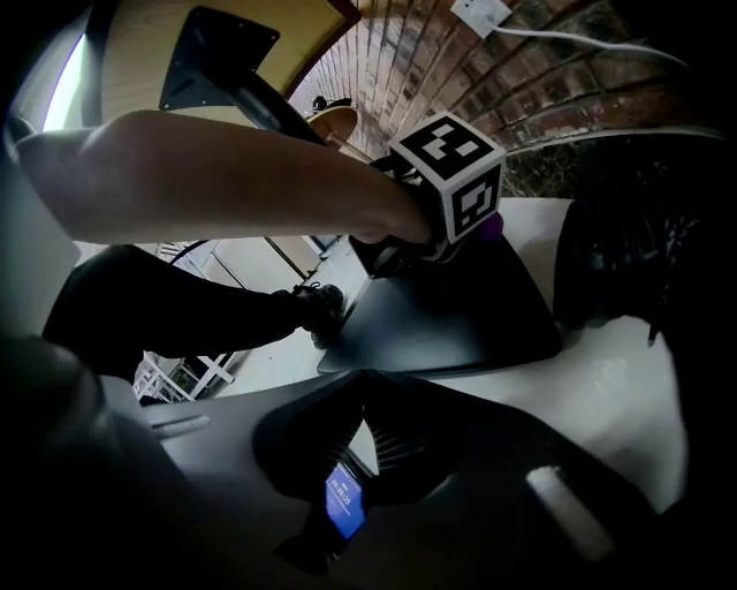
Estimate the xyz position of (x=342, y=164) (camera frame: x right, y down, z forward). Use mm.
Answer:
(-16, -80, 98)

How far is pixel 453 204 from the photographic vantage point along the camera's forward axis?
4.35 inches

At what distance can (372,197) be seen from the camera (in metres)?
0.114

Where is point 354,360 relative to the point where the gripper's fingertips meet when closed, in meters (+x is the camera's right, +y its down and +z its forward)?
(-0.017, 0.075, 0.188)

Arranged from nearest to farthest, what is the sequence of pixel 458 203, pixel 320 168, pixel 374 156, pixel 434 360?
pixel 320 168
pixel 458 203
pixel 434 360
pixel 374 156

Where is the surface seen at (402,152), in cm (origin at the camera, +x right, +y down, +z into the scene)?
(2.6, -10.2, 11.0)

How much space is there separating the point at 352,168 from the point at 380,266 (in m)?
0.113

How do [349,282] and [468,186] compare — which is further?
[349,282]

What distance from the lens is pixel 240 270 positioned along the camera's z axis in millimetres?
2324

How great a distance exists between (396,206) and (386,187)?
0.017 m

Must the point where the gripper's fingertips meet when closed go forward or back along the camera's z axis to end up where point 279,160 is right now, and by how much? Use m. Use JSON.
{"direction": "back", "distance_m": 0.029}

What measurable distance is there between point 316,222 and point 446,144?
0.370 ft

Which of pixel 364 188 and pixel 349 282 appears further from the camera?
pixel 349 282

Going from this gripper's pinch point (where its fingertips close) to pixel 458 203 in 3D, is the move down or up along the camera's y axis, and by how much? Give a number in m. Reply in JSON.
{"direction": "up", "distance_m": 0.116}

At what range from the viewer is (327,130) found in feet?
2.545

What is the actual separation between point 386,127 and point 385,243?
3.111 feet

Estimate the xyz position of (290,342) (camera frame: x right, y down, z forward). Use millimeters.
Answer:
(-338, 241, 709)

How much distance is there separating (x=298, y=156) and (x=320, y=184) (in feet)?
0.072

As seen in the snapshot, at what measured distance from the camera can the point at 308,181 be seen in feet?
0.294

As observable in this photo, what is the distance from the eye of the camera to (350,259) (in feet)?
4.204

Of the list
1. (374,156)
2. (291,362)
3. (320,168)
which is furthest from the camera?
(374,156)

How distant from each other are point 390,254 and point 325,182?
0.365 feet

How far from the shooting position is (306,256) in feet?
9.263

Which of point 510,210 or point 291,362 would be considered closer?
point 510,210

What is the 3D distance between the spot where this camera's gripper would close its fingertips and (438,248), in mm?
132

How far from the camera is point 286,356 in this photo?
2.014ft

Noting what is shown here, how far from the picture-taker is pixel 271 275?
2423 millimetres
